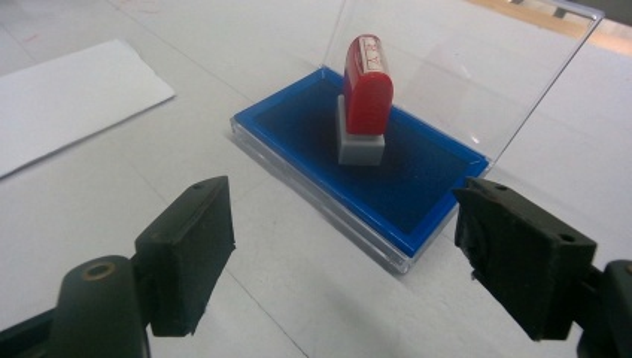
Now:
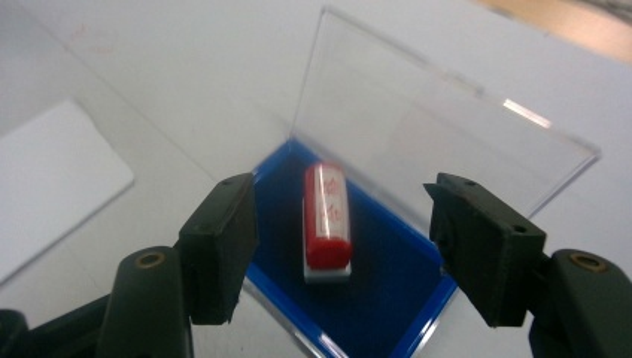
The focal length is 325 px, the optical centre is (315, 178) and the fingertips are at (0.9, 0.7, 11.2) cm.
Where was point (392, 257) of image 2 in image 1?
[421, 151]
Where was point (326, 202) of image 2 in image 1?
[370, 55]
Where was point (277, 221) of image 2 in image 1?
[312, 125]
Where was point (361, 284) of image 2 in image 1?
[393, 168]
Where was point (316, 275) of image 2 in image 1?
[353, 143]
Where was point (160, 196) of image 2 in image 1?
[198, 108]
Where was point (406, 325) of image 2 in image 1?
[435, 200]
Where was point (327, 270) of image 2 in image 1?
[364, 138]
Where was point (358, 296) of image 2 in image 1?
[390, 176]
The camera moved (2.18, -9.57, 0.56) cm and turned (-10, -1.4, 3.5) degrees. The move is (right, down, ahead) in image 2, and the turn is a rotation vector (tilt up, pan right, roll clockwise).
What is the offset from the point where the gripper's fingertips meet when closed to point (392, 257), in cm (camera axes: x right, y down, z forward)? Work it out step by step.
Same point in image 1: (421, 151)
Lens distortion: small
Corrected for the turn = (421, 151) rotated by (10, 1.4, -3.5) degrees = (430, 85)
Shift in y = 85 - 257 = -172 px
Pixels from centre = 85 - 178 = -93 px
Depth = (focal length · move down - pixels from centre · move ahead) / shift = (325 · (-9.57) - (-93) · 0.56) / (-172) = (-3110.25 - (-52.08)) / (-172) = -3058.17 / (-172) = 17.8 cm
Right of the camera = (x - centre x) · depth / focal length = (392 - 315) · 17.8 / 325 = 4.2 cm
Down from the camera = (y - centre y) · depth / focal length = (257 - 178) · 17.8 / 325 = 4.3 cm
Offset = (right, down, depth) - fingertips = (4.2, 4.3, 17.8) - (0.9, 0.7, 11.2) = (3.3, 3.6, 6.6) cm
Between the fingers? no
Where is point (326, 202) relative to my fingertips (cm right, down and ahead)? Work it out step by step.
Same point in image 1: (370, 55)
Lens distortion: small
Corrected for the turn = (370, 55) rotated by (10, 1.4, -3.5) degrees = (373, -20)
Shift in y = -20 - 202 = -222 px
Pixels from centre = -20 - 178 = -198 px
Depth = (focal length · move down - pixels from centre · move ahead) / shift = (325 · (-9.57) - (-198) · 0.56) / (-222) = (-3110.25 - (-110.88)) / (-222) = -2999.37 / (-222) = 13.5 cm
Right of the camera = (x - centre x) · depth / focal length = (326 - 315) · 13.5 / 325 = 0.5 cm
Down from the camera = (y - centre y) · depth / focal length = (202 - 178) · 13.5 / 325 = 1.0 cm
Offset = (right, down, depth) - fingertips = (0.5, 1.0, 13.5) - (0.9, 0.7, 11.2) = (-0.4, 0.3, 2.3) cm
Between the fingers? no
